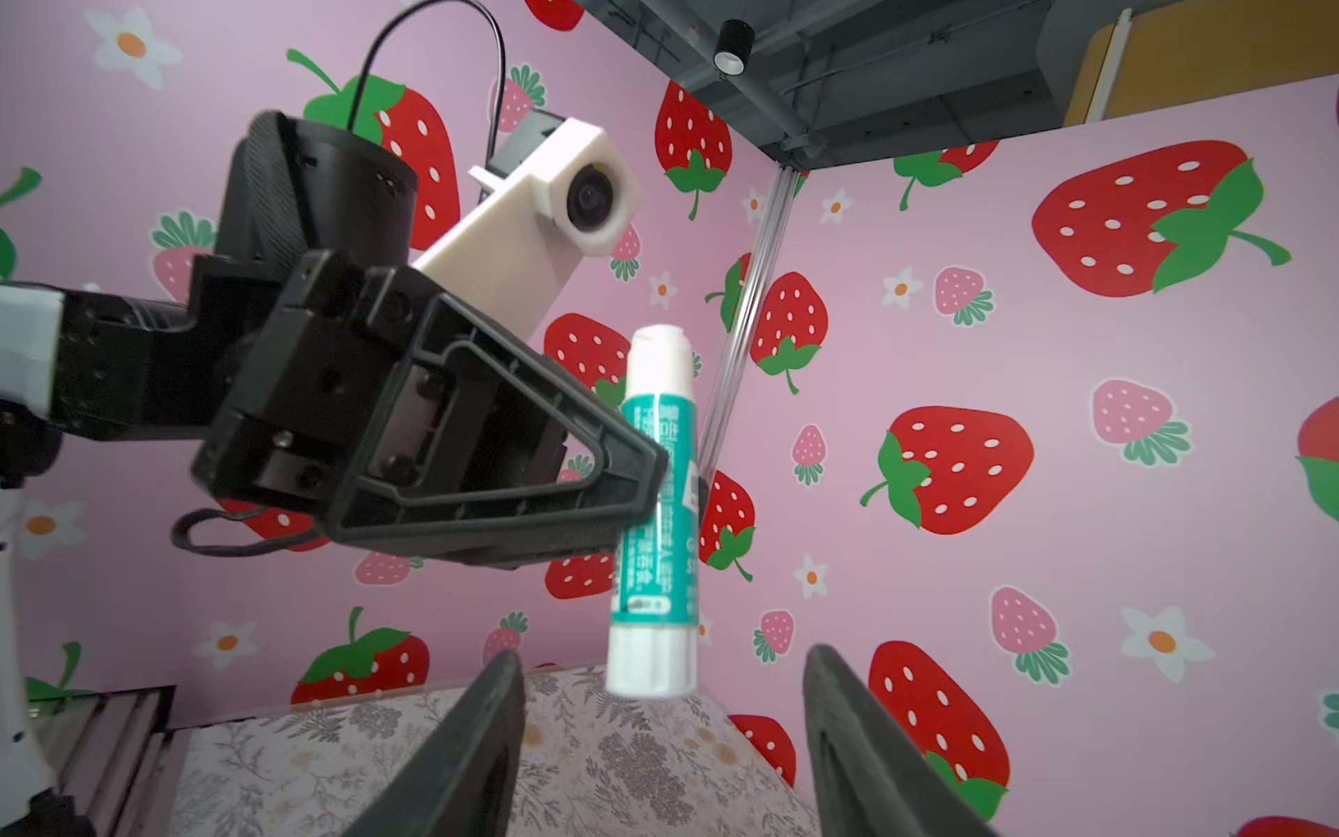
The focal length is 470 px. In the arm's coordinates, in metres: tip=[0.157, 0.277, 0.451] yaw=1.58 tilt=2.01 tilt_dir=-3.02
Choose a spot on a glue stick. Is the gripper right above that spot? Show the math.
Glue stick: pixel (653, 572)
Going straight down, the gripper lands at: (663, 680)
Gap right in the picture ≈ -0.007 m
Gap up in the picture ≈ 0.004 m
Picture right, in the arm's axes = (cos(yaw), sin(yaw)) = (cos(1.58), sin(1.58)) = (-0.009, 1.000)
Picture up, in the arm's axes = (-sin(yaw), cos(yaw)) = (-1.000, -0.009)
Move = gap right × picture right + gap up × picture up = -0.007 × (-0.009, 1.000) + 0.004 × (-1.000, -0.009) = (-0.004, -0.007) m
Goal = tip + move = (0.157, 0.277) + (-0.004, -0.007) = (0.153, 0.270) m
Length of the move = √((-0.004)² + (-0.007)²) = 0.008 m
Lined up (within 0.02 m)? 0.008 < 0.02, so yes
